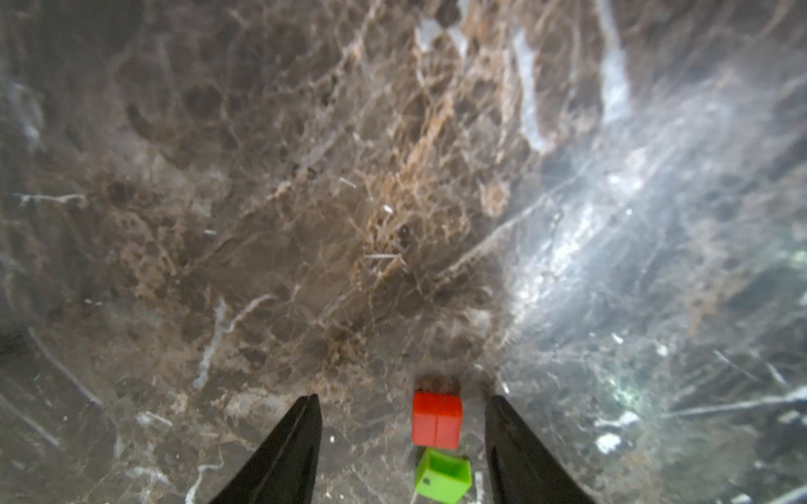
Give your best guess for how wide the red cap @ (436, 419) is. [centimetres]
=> 1.6 cm
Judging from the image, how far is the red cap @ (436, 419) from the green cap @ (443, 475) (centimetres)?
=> 3.0 cm
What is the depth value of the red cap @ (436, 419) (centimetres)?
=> 9.5 cm
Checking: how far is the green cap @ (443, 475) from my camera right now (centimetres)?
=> 10.7 cm
